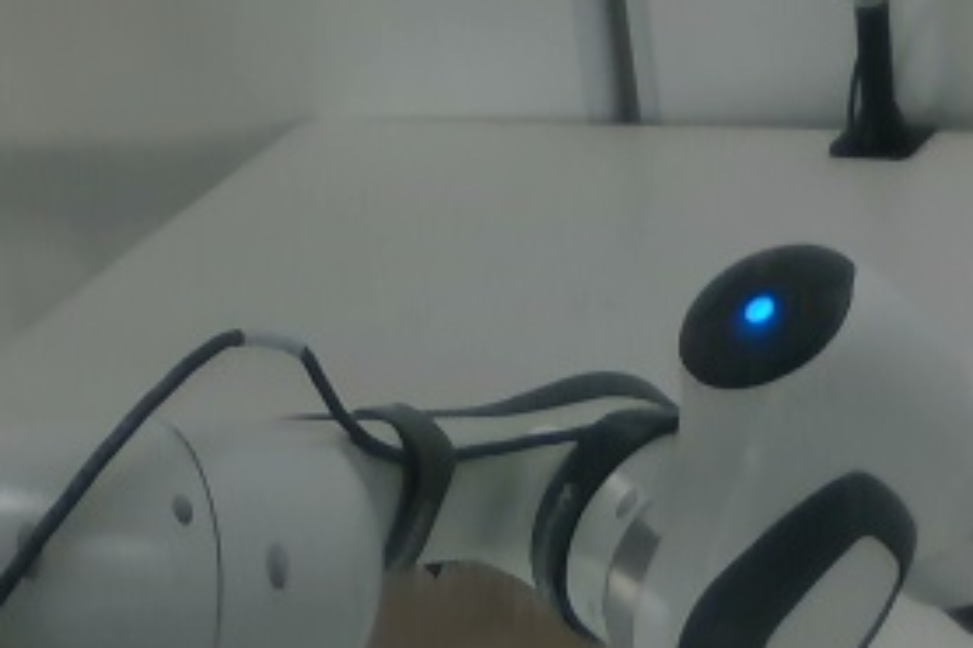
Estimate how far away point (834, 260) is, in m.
0.786
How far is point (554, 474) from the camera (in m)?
0.858
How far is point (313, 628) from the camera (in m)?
0.668
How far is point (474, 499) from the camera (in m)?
0.850
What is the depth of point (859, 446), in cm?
78.8
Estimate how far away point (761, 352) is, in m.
0.772
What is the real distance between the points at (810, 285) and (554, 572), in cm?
15.9
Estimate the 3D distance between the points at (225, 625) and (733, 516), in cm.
22.6
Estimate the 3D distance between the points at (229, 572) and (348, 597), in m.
0.046
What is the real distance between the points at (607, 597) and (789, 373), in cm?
12.0
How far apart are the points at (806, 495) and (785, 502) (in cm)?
0.8
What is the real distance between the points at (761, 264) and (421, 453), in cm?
14.7
